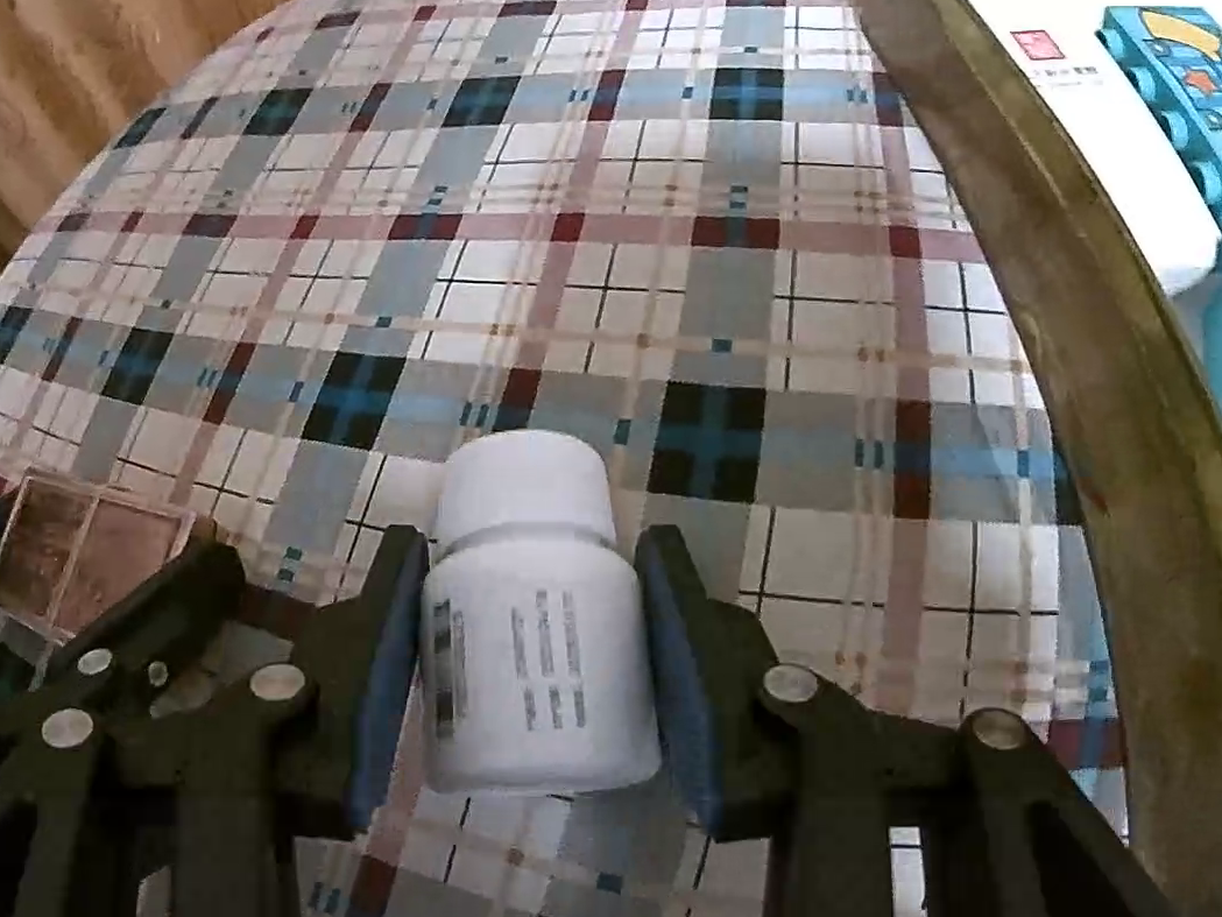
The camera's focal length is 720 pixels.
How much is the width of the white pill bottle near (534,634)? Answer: About 0.031 metres, judging by the image.
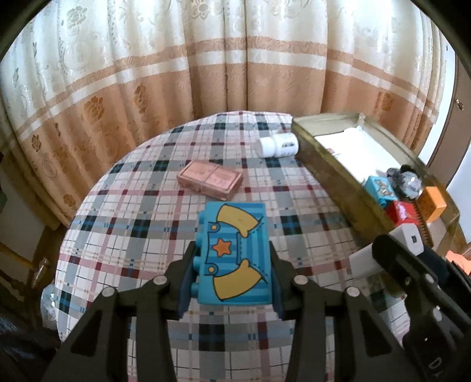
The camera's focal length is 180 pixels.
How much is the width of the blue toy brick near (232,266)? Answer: About 0.037 metres, judging by the image.
